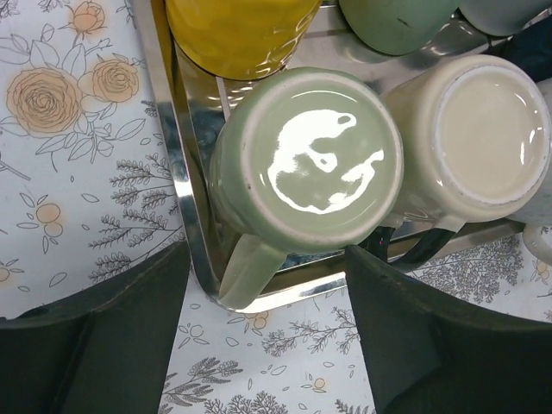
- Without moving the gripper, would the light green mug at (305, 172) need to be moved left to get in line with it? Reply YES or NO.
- YES
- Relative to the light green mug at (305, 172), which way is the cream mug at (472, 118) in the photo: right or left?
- right
